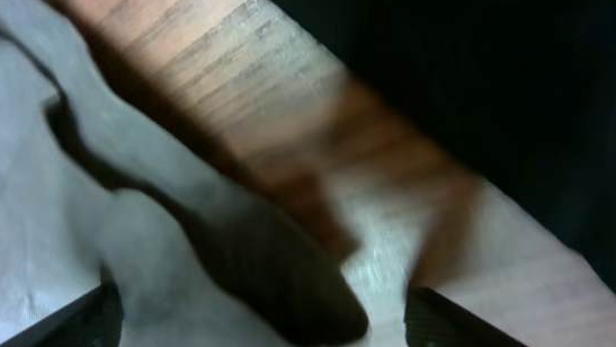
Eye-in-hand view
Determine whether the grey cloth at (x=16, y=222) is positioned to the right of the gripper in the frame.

no

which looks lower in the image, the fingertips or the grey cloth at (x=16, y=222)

the fingertips

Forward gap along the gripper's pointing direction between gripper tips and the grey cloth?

2.6 cm

